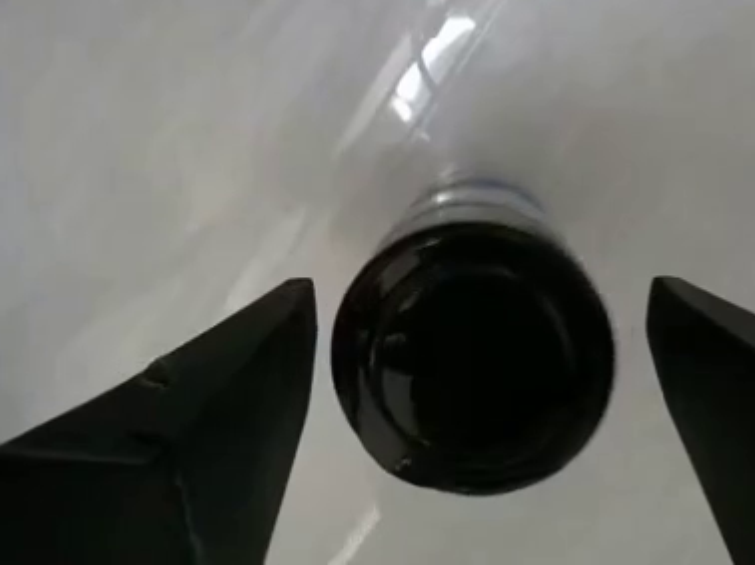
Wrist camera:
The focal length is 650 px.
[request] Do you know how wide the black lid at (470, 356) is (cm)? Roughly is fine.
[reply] 4cm.
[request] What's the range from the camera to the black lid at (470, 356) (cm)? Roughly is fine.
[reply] 10cm.
